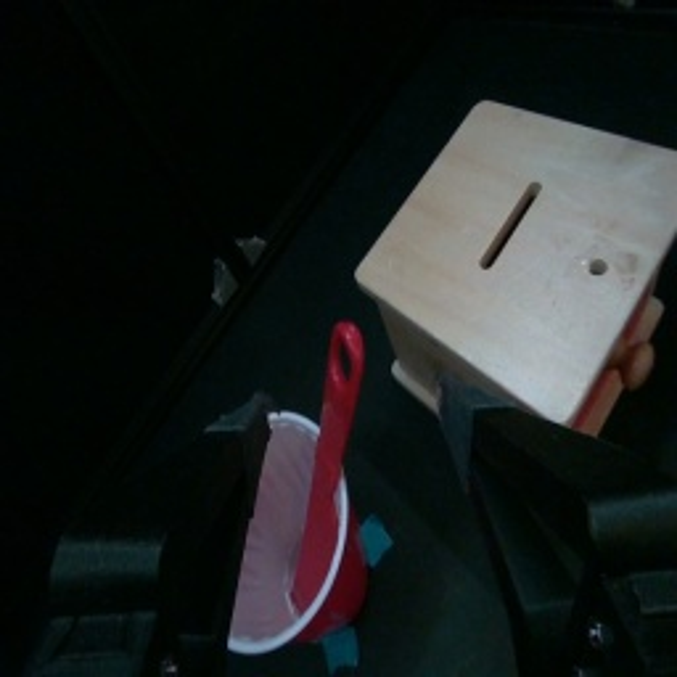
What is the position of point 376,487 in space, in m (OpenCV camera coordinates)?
(0.031, 0.093, 0.352)

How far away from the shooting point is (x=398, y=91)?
55.2 cm

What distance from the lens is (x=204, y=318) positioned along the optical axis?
478mm

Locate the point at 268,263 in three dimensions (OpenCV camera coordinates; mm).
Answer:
(-85, -70, 493)

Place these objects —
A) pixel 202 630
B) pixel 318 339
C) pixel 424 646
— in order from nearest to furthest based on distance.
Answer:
1. pixel 202 630
2. pixel 424 646
3. pixel 318 339

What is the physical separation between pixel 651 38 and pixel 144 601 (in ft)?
1.909

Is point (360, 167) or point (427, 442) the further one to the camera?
point (360, 167)

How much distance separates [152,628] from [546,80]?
0.546 meters

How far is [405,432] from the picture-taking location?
1.189 feet

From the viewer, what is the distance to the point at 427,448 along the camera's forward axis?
350mm

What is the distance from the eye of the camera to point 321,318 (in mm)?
442

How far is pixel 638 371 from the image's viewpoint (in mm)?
275

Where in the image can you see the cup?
(284, 543)

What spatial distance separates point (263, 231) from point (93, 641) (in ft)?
1.511

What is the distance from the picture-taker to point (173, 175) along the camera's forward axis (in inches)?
16.10

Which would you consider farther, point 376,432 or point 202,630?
point 376,432

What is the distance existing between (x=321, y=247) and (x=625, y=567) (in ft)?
1.419

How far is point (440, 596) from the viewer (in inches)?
11.83
